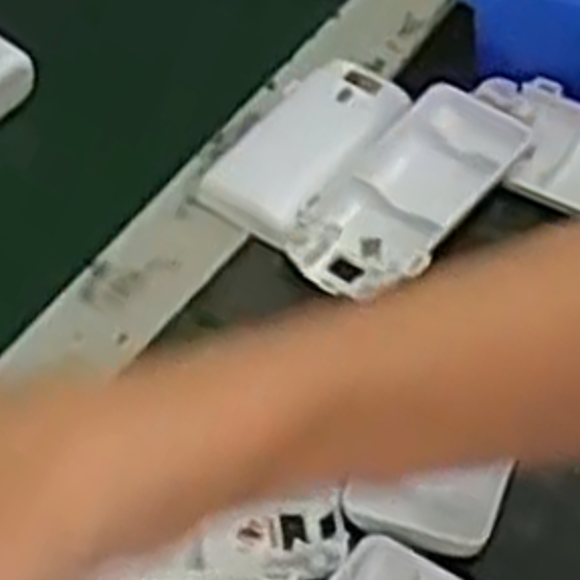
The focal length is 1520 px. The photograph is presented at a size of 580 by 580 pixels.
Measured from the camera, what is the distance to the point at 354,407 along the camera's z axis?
13.11 inches

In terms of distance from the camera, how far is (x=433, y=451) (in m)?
0.35

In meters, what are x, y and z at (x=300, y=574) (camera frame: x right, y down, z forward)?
(0.003, 0.083, 0.446)

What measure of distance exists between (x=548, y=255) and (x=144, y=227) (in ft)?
0.84

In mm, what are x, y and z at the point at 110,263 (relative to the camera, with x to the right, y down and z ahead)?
(-65, -10, 548)

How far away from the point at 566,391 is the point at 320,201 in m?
0.22

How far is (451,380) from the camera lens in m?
0.34

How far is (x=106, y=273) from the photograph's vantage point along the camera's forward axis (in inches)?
21.36

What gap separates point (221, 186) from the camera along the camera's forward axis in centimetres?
56.6

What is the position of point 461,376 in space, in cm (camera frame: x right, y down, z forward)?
(3.8, 1.9, 34.0)

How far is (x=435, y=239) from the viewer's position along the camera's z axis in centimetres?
53.7

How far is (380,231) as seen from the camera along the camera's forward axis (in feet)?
1.81

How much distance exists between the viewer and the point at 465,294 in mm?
334

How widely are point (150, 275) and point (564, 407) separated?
222 mm

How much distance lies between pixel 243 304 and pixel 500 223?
4.20 inches

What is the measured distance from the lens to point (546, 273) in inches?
13.18
